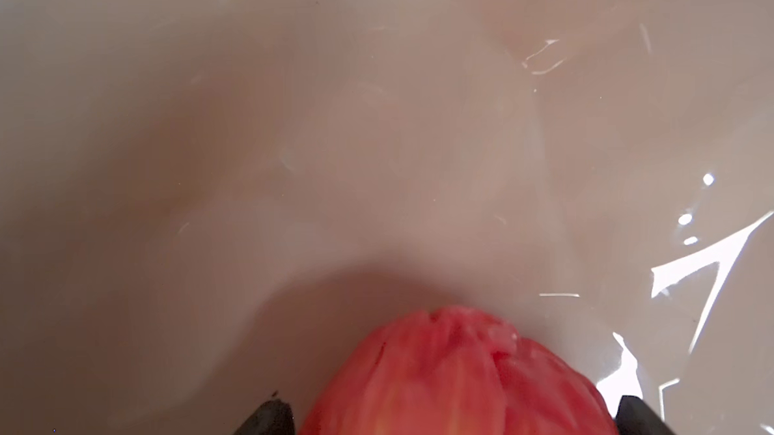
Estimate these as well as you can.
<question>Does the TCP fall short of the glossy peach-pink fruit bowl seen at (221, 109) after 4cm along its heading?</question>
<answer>nope</answer>
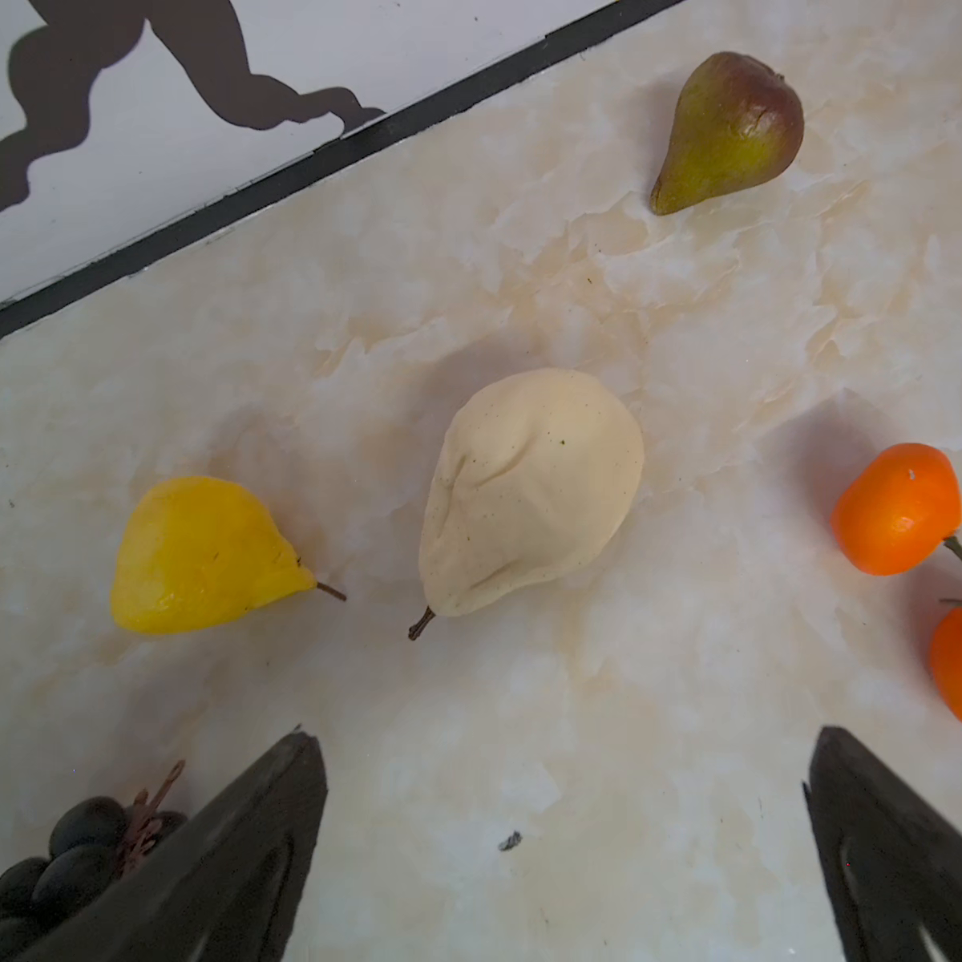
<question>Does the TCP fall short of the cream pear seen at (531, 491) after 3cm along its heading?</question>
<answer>yep</answer>
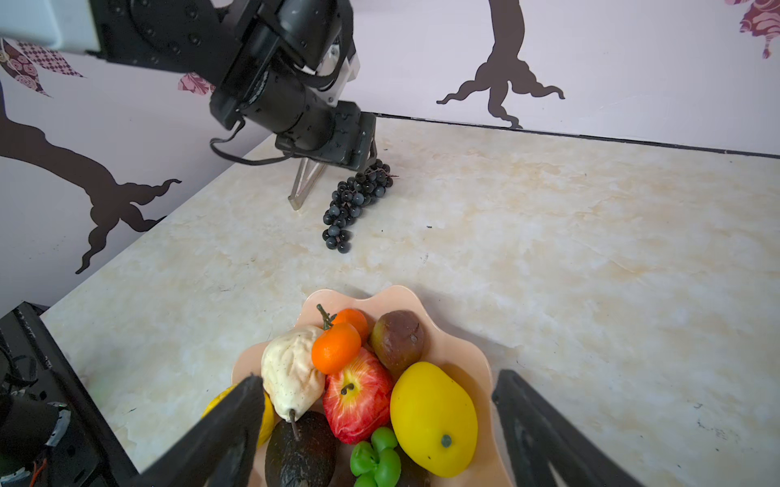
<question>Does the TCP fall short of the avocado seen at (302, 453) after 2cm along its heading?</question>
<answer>yep</answer>
